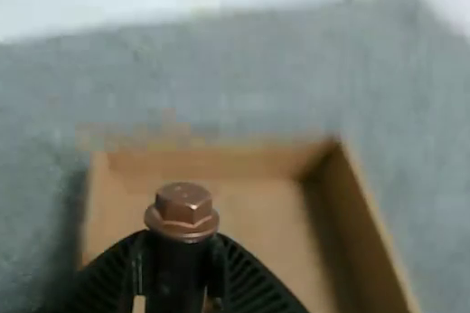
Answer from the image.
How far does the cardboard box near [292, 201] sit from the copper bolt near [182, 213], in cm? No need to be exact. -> Looks like 17 cm.
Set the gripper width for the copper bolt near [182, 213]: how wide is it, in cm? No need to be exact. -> Around 2 cm across.
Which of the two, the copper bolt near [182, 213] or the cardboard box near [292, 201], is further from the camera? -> My answer is the cardboard box.
